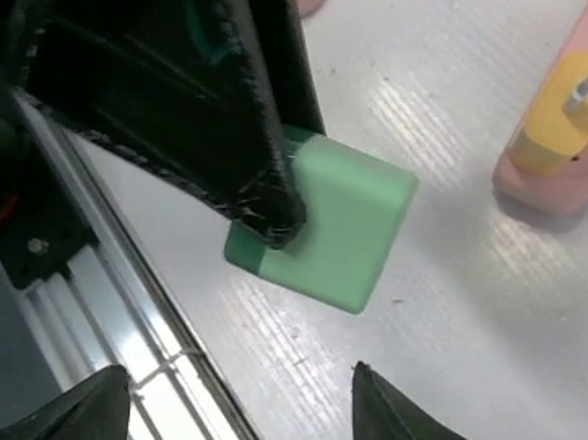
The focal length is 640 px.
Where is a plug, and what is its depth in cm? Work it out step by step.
Location: (327, 226)
Edges: (289, 288), (348, 148)
Apparent span = √((348 - 289)² + (288 - 148)²) = 152 px
Real span ≈ 4.2 cm
Depth = focal length × real span / apparent span = 640 × 4.2 / 152 = 17.7 cm
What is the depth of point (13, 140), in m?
0.442
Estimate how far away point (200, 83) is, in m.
0.165
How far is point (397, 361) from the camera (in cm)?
34.9
